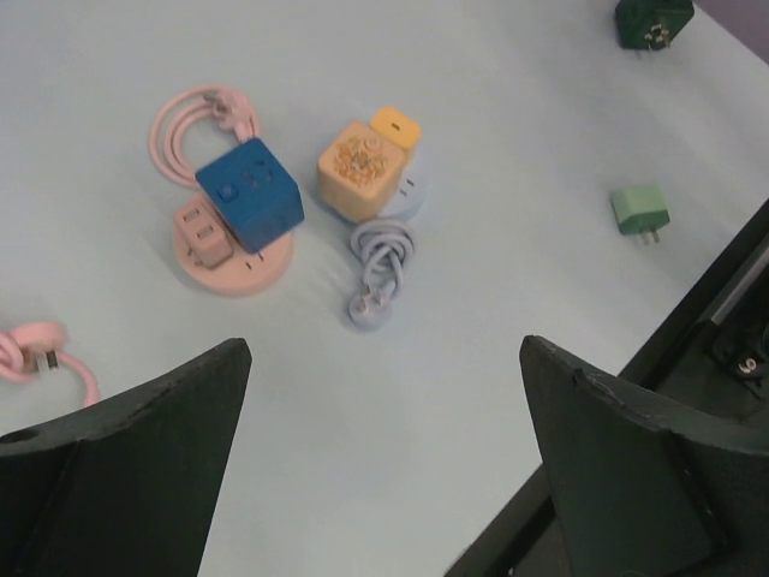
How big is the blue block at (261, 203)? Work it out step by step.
Real span ≈ 7.7 cm
Opposite edges: (227, 153), (282, 235)
Span in pixels = √((282 - 227)² + (235 - 153)²) = 99 px
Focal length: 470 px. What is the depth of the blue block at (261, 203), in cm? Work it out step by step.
Depth = focal length × real span / span in pixels = 470 × 7.7 / 99 = 36.6 cm
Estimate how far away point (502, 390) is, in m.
0.420
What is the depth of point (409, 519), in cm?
38.2
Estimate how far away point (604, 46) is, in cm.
54.3
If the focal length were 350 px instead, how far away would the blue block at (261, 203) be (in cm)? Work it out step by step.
Depth = focal length × real span / span in pixels = 350 × 7.7 / 99 = 27.2 cm
